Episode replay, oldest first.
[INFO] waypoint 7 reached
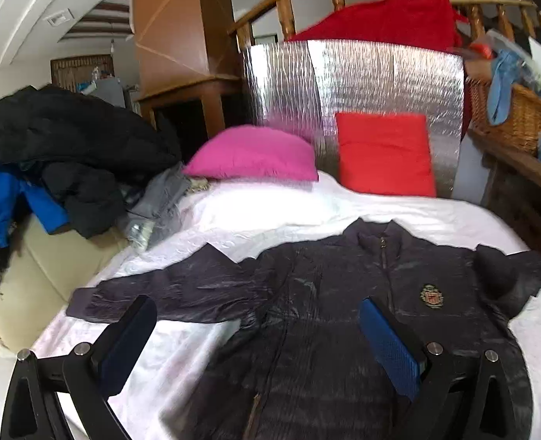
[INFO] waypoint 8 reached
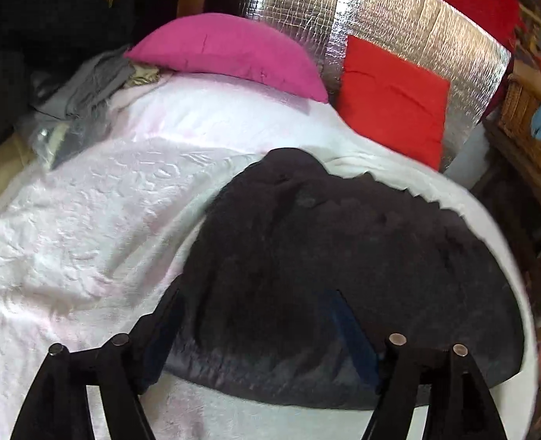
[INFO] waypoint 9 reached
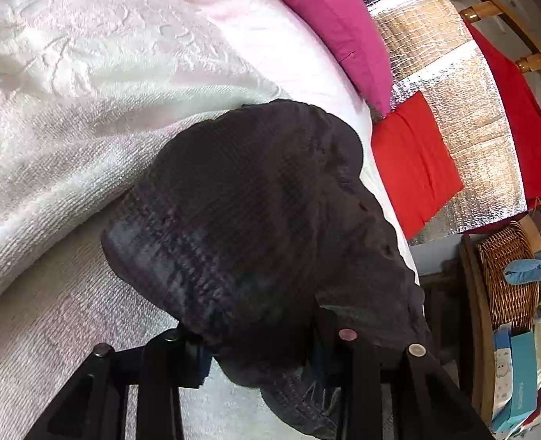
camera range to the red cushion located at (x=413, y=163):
0.619 m
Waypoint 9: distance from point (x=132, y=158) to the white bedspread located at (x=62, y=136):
0.043 m
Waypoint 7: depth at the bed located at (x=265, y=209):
0.651 m
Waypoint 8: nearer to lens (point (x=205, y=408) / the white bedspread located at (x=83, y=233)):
point (x=205, y=408)
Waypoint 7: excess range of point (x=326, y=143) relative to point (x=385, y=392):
0.775 m
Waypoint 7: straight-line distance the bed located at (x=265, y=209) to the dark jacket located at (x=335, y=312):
0.371 m
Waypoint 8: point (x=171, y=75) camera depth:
0.393 m
